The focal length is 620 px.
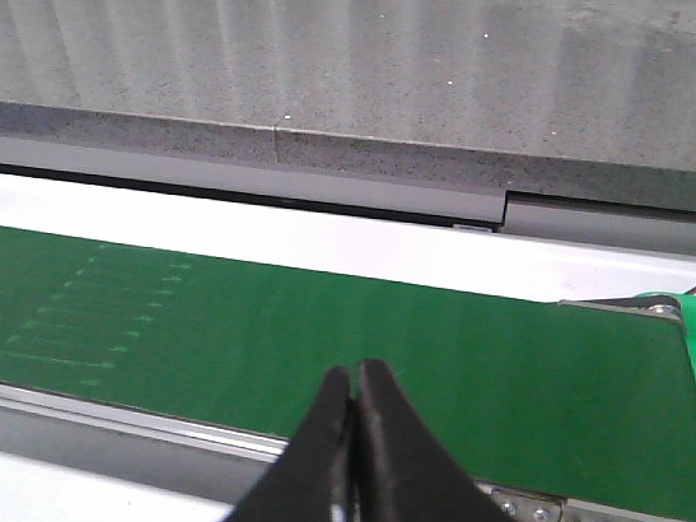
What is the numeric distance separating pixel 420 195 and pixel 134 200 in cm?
30.9

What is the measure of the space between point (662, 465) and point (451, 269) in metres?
0.271

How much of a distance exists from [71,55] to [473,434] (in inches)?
27.40

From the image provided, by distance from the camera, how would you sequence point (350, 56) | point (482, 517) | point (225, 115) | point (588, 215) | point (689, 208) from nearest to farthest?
point (482, 517)
point (689, 208)
point (588, 215)
point (225, 115)
point (350, 56)

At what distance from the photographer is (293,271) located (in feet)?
1.504

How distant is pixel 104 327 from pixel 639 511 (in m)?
0.327

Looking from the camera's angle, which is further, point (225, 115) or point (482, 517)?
point (225, 115)

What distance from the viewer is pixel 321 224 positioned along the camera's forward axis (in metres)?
0.631

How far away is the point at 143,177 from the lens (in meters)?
0.675

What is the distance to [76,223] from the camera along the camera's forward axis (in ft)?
2.131

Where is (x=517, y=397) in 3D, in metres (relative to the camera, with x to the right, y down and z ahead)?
(0.096, 0.078, 0.361)

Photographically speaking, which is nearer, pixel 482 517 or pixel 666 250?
pixel 482 517

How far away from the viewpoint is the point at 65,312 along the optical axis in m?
0.429

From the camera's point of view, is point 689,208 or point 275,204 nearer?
point 689,208

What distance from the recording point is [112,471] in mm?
402

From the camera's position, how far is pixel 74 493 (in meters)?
0.398

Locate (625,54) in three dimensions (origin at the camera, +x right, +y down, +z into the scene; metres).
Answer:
(0.338, -0.252, 0.761)

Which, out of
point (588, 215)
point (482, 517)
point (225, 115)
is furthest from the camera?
point (225, 115)

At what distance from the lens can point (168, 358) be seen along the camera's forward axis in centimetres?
39.2

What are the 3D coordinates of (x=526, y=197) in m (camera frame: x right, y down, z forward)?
(0.169, -0.060, 0.593)

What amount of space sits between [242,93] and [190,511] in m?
0.438

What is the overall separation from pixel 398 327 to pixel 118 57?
1.850ft

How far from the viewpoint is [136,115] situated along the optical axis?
63.1cm
